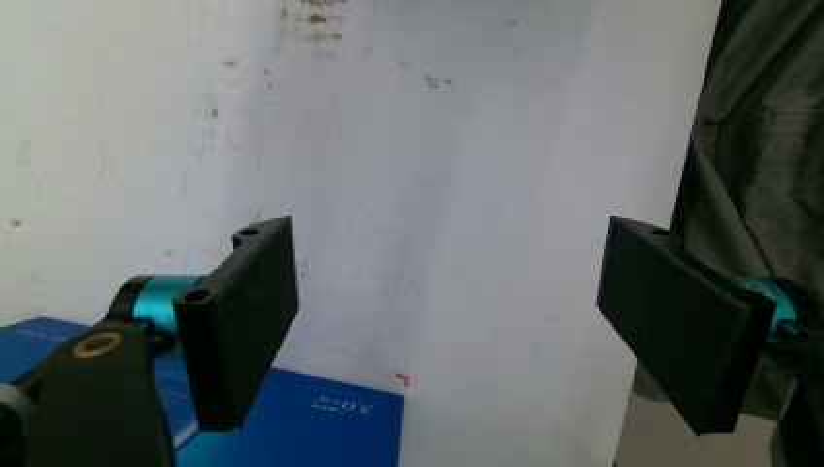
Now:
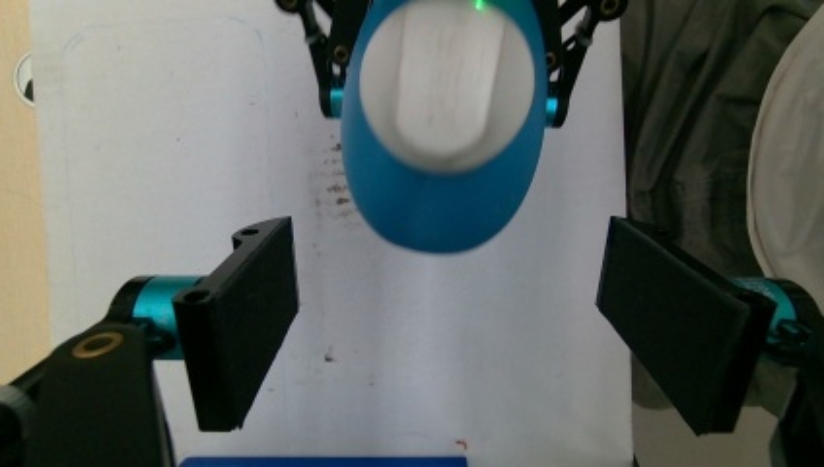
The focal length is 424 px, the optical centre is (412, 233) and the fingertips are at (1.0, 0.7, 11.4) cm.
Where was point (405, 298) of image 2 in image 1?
[372, 170]
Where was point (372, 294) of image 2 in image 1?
[329, 155]
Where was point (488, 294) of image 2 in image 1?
[484, 191]
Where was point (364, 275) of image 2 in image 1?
[325, 126]
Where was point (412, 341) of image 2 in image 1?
[369, 230]
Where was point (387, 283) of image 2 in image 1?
[354, 144]
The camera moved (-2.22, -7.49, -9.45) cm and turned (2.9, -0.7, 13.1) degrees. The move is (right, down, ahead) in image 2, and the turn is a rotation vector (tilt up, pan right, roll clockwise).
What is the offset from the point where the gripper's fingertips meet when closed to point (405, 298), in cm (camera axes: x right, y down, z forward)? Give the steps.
Match in image 1: (372, 170)
Lens distortion: small
Corrected for the turn = (372, 170) rotated by (-2.9, 0.7, -13.1) degrees = (367, 202)
Shift in y = 202 - 298 = -96 px
Pixels from centre = 202 - 233 = -31 px
Depth = (focal length * move down - pixels from centre * move ahead) / shift = (424 * (-7.49) - (-31) * (-9.45)) / (-96) = (-3175.76 - 292.95) / (-96) = -3468.71 / (-96) = 36.1 cm
Right of the camera = (x - centre x) * depth / focal length = (405 - 412) * 36.1 / 424 = -0.6 cm
Down from the camera = (y - centre y) * depth / focal length = (298 - 233) * 36.1 / 424 = 5.5 cm
From the fingertips = (right, down, depth) - fingertips = (-0.6, 5.5, 36.1) - (1.0, 0.7, 11.4) = (-1.6, 4.8, 24.7) cm
Is that point where the fingertips would close? no
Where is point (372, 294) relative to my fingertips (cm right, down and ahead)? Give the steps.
Match in image 1: (329, 155)
Lens distortion: small
Corrected for the turn = (329, 155) rotated by (-2.9, 0.7, -13.1) degrees = (322, 197)
Shift in y = 197 - 294 = -97 px
Pixels from centre = 197 - 233 = -36 px
Depth = (focal length * move down - pixels from centre * move ahead) / shift = (424 * (-7.49) - (-36) * (-9.45)) / (-97) = (-3175.76 - 340.2) / (-97) = -3515.96 / (-97) = 36.2 cm
Right of the camera = (x - centre x) * depth / focal length = (372 - 412) * 36.2 / 424 = -3.4 cm
Down from the camera = (y - centre y) * depth / focal length = (294 - 233) * 36.2 / 424 = 5.2 cm
From the fingertips = (right, down, depth) - fingertips = (-3.4, 5.2, 36.2) - (1.0, 0.7, 11.4) = (-4.4, 4.5, 24.8) cm
Is that point where the fingertips would close? no
